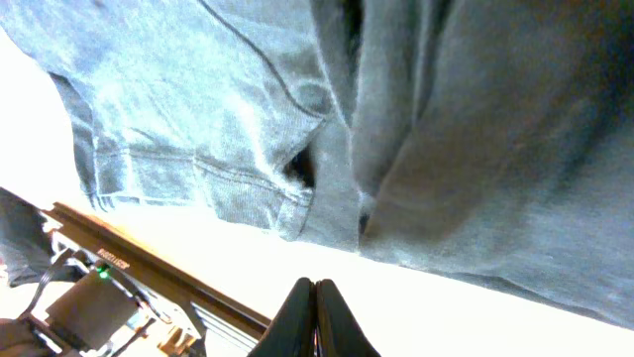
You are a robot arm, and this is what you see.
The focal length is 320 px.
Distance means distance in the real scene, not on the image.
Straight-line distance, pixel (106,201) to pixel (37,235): 0.431 meters.
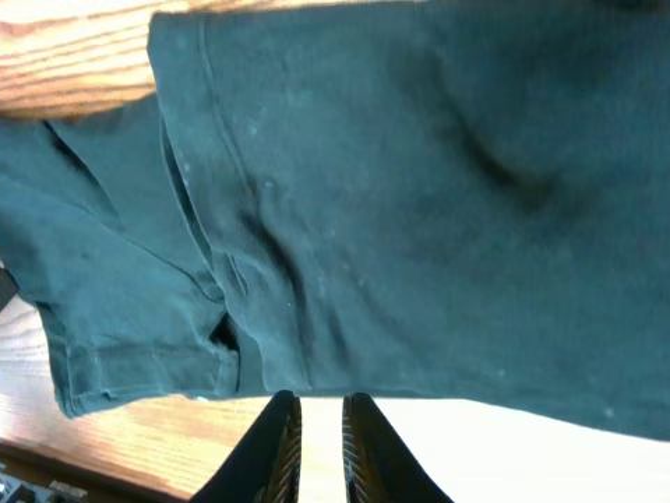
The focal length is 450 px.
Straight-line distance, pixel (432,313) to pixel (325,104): 0.085 meters.
